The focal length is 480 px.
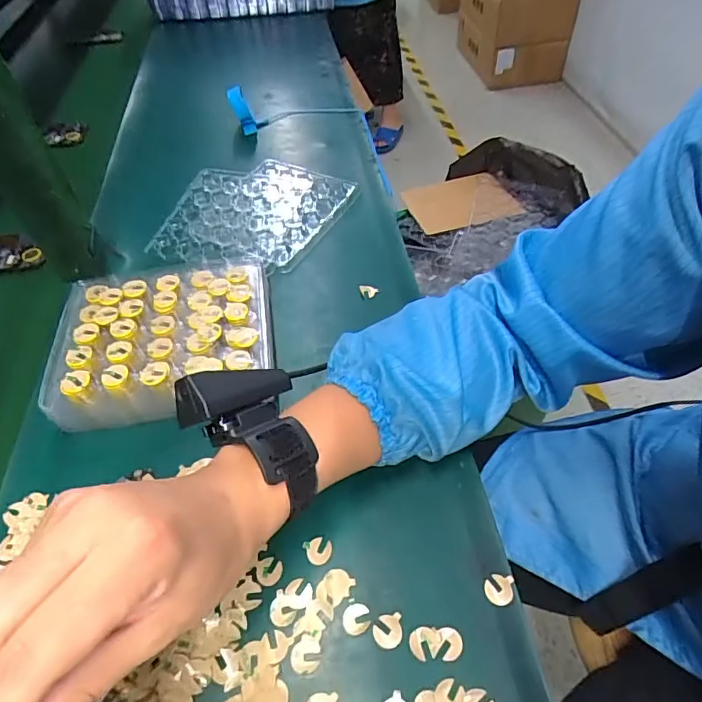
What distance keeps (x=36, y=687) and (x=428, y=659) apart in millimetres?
210

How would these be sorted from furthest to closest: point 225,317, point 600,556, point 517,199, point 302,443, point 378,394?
1. point 517,199
2. point 600,556
3. point 225,317
4. point 378,394
5. point 302,443

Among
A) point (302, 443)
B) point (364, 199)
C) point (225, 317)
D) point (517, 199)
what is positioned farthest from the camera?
point (517, 199)

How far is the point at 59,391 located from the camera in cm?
36.3

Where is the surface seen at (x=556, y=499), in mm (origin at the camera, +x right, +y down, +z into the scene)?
(213, 154, 500)

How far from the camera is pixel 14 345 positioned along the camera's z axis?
535 millimetres

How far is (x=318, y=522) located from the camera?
1.110ft

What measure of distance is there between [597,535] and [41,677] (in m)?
0.464

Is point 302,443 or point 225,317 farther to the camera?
point 225,317

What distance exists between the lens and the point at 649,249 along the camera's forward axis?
0.256 m

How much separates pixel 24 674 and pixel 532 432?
52.8 cm

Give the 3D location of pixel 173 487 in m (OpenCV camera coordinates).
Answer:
(-0.085, 0.065, 0.230)

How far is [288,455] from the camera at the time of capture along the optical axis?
0.876ft

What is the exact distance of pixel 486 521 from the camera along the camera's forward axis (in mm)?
339

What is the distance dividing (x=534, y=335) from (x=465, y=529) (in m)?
0.143

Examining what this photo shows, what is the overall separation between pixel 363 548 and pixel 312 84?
0.790 meters

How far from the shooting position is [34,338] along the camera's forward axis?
21.29 inches

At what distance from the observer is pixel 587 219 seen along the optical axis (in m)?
0.297

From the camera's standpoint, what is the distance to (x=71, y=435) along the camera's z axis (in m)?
0.378

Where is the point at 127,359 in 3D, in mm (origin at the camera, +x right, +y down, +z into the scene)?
(-176, 7, 380)

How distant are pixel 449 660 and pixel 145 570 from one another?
200 millimetres

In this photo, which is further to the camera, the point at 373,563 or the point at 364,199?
the point at 364,199
